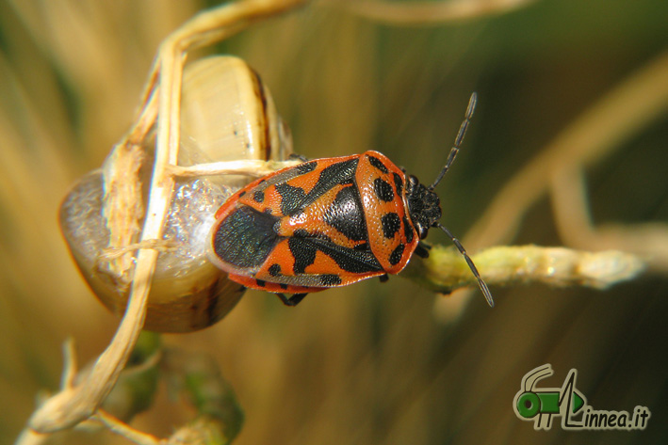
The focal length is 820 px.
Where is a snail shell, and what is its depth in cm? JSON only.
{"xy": [194, 201], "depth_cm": 3.2}
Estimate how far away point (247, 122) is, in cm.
3.2
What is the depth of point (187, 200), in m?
0.032
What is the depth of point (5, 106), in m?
0.045
